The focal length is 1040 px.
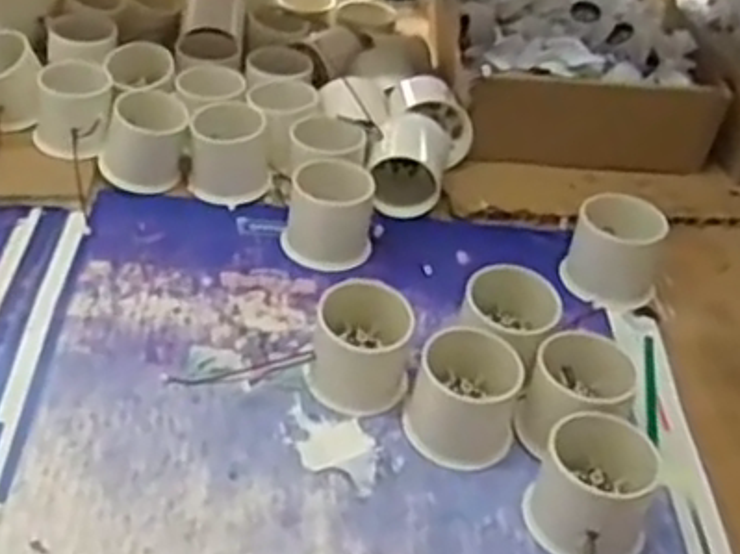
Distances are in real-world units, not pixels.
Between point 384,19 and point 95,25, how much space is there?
0.246 meters

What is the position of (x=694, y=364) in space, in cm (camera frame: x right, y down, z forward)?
(18.5, 4.8, 63.5)

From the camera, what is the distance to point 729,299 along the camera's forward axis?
681 millimetres

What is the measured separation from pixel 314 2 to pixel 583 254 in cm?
35.2

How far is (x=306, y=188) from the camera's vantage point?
650mm

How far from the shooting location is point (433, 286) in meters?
0.653

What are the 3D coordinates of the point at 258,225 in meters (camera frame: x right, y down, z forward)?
(-0.075, -0.035, 0.689)

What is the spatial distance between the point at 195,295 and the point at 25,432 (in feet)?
0.436

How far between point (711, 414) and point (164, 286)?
1.045 feet

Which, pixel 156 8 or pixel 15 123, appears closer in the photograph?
pixel 15 123

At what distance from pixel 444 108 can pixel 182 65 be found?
7.76 inches

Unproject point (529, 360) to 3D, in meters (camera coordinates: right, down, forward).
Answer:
(0.080, 0.041, 0.556)

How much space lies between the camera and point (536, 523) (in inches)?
21.00

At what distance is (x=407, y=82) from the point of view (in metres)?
0.766

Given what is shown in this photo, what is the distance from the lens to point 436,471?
0.553m

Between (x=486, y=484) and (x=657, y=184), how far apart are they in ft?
1.027

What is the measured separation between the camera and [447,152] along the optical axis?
29.17 inches

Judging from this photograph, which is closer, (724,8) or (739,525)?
(739,525)

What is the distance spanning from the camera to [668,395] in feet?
2.024

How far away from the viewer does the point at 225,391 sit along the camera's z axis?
57.0cm

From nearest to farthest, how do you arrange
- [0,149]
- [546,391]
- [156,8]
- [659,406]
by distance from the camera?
[546,391], [659,406], [0,149], [156,8]

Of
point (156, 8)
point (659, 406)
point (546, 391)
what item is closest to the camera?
point (546, 391)
